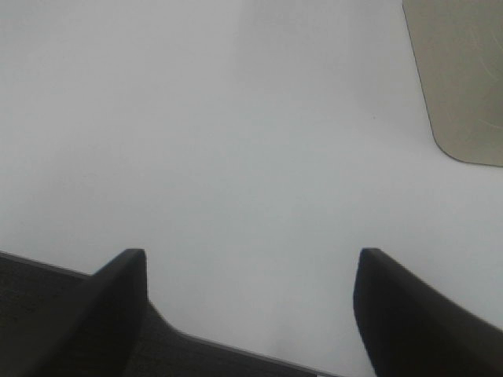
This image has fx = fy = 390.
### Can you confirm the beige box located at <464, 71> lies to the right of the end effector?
Yes.

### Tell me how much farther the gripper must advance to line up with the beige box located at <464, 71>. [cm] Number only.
29.4

